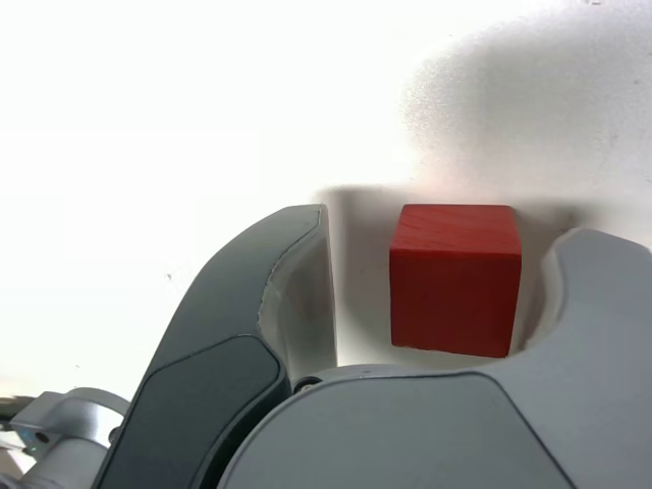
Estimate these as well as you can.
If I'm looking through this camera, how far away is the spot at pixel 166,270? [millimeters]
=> Around 215 mm.
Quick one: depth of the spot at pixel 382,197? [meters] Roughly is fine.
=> Around 0.16 m.
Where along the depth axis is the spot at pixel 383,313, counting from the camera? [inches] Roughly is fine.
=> Around 7 in.
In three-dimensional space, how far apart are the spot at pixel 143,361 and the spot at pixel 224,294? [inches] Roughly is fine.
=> Around 8 in.
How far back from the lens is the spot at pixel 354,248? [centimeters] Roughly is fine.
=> Around 18 cm.
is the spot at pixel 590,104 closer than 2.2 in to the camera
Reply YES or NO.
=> NO.
